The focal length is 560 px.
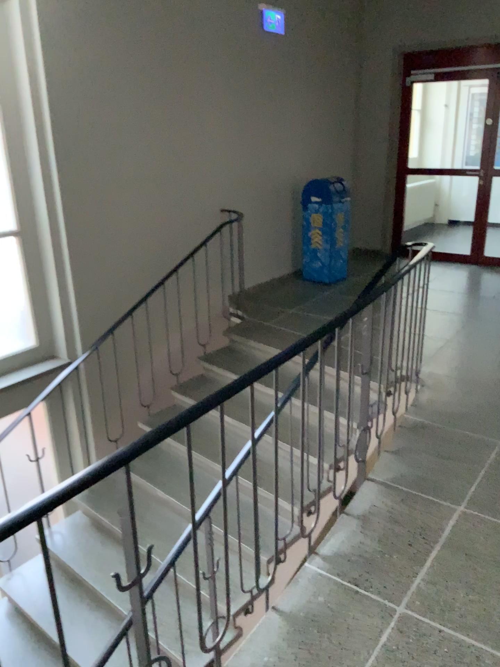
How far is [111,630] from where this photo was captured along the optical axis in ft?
10.7

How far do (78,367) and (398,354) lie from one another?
7.76ft

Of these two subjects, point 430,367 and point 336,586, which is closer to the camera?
point 336,586

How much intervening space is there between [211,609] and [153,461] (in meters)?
1.35

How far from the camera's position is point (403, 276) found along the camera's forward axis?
3018mm

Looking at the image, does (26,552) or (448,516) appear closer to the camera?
(448,516)

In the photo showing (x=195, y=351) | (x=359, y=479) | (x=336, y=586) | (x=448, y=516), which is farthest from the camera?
(x=195, y=351)

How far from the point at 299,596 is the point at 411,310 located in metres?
1.80

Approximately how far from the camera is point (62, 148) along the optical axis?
3760mm

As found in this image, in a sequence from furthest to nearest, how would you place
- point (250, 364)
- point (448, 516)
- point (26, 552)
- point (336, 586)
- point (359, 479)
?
point (250, 364) > point (26, 552) > point (359, 479) > point (448, 516) > point (336, 586)

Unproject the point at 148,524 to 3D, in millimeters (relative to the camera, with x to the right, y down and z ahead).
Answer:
(-613, 1205, 3400)

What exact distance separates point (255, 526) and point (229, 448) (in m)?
1.73

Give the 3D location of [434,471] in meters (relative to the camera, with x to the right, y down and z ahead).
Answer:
(0.89, 0.70, 2.68)

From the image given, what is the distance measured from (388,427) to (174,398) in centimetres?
203

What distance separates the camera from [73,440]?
4418 mm

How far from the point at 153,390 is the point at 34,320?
42.6 inches

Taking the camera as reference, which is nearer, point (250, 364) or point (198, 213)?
point (250, 364)

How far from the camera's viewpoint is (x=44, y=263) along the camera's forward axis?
3.97 metres

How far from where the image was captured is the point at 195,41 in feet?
15.0

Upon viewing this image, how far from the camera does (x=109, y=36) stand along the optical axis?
388 centimetres

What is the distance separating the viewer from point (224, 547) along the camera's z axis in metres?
2.61

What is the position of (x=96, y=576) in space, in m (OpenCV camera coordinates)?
(-0.98, 1.60, 3.58)

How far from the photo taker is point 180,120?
457 cm
